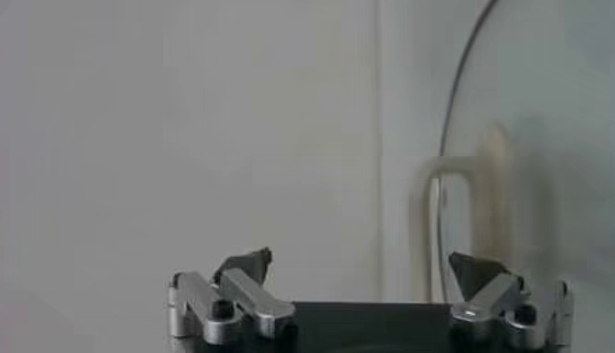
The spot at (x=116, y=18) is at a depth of 587 mm.
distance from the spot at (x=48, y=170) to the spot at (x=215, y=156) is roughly 203 mm
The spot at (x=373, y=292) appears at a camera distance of 598 mm.
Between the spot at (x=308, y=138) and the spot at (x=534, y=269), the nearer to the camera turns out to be the spot at (x=534, y=269).
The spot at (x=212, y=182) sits 592 mm from the camera.
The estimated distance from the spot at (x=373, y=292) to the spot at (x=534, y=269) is 359 mm.
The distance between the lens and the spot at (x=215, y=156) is 592 mm.
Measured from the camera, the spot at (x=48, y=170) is 588 mm away.
